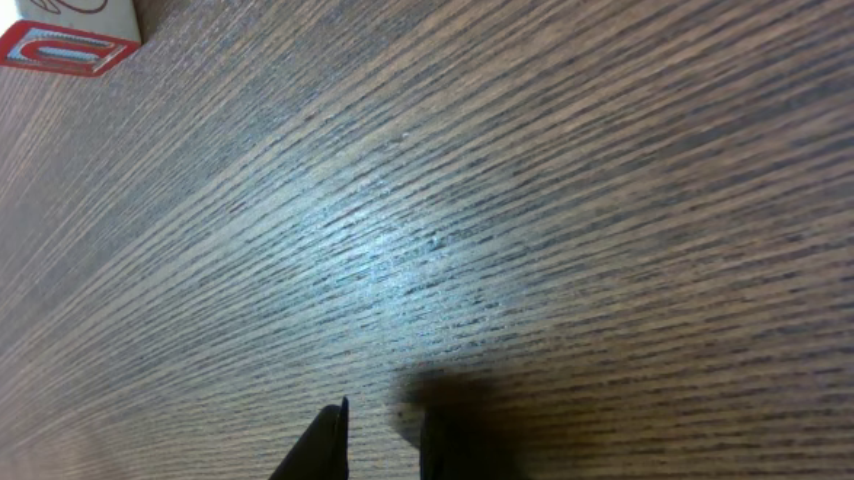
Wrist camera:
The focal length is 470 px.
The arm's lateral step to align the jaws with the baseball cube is 81mm left.
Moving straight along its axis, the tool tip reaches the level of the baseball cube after 54mm.
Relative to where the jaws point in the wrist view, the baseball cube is 73mm up.
